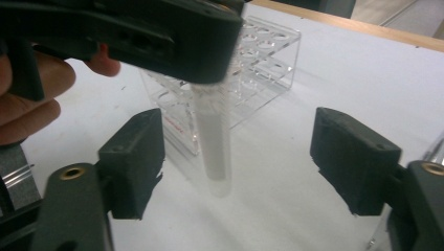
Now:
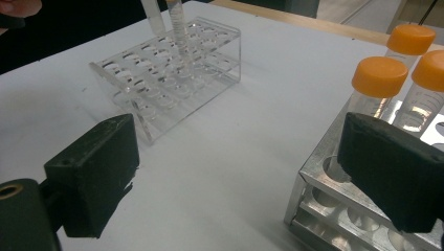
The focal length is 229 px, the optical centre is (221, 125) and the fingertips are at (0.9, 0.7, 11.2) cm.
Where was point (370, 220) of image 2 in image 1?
out of view
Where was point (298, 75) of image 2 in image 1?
[357, 86]
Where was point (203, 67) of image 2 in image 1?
[253, 72]
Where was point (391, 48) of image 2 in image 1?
out of view
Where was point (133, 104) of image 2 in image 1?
[179, 107]
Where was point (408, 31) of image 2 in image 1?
out of view
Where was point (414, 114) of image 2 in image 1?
out of view
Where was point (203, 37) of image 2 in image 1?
[258, 38]
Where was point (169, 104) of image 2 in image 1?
[218, 111]
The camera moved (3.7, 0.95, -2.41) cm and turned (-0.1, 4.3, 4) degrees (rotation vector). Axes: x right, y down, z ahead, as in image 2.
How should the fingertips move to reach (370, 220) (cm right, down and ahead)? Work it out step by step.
Same point in image 1: out of view, so can't triangulate
Estimated depth ≈ 13.0 cm
Right of the camera = (x - centre x) * depth / focal length = (370 - 221) * 13.0 / 229 = 8.5 cm
Down from the camera = (y - centre y) * depth / focal length = (220 - 125) * 13.0 / 229 = 5.4 cm
Offset = (right, down, depth) - fingertips = (8.5, 5.4, 13.0) - (0.9, 0.7, 11.2) = (7.6, 4.7, 1.8) cm
If I closed now, would that point be between the fingertips? no
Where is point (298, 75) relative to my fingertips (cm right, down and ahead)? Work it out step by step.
Same point in image 1: (357, 86)
Lens distortion: small
Corrected for the turn = (357, 86) rotated by (0.1, -4.3, -4) degrees = (332, 79)
Parallax in x = 332 - 298 = 34 px
Pixels from centre = 332 - 221 = 111 px
Depth = (focal length * move right - pixels from centre * move ahead) / parallax = (229 * 3.7 - 111 * (-2.41)) / 34 = (847.3 - (-267.51)) / 34 = 1114.81 / 34 = 32.8 cm
Right of the camera = (x - centre x) * depth / focal length = (298 - 221) * 32.8 / 229 = 11.0 cm
Down from the camera = (y - centre y) * depth / focal length = (75 - 125) * 32.8 / 229 = -7.2 cm
Offset = (right, down, depth) - fingertips = (11.0, -7.2, 32.8) - (0.9, 0.7, 11.2) = (10.1, -7.9, 21.6) cm
If I closed now, would that point be between the fingertips? no
